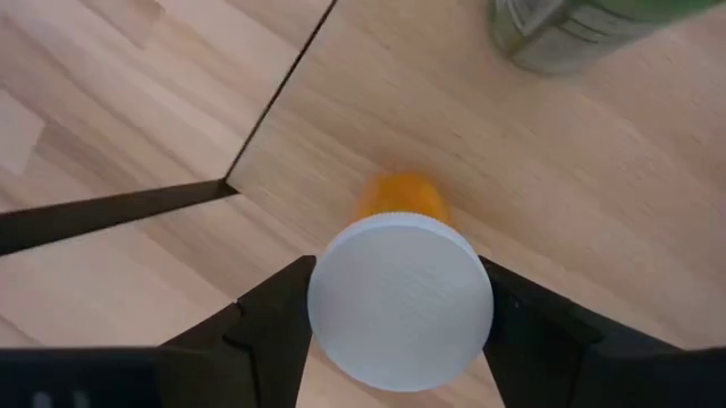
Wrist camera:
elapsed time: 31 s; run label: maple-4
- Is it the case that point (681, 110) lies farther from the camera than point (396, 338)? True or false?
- True.
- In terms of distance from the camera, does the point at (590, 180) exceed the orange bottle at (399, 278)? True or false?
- True.
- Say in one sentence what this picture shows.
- The picture shows a dark gripper around a white-capped orange container above a light wooden surface, with part of a green container nearby.
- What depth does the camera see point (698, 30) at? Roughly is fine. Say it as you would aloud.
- Fourteen centimetres.
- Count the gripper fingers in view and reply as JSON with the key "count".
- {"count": 2}
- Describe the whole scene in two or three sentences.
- A dark gripper has an orange container with a round white cap between its fingers, seen from above. Beneath it is a light wooden surface with a dark gap running across it on the left. Part of a green container with a label shows at the top right.
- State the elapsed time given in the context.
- 31 s
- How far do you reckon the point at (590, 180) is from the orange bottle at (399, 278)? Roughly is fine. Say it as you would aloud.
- Eleven centimetres.
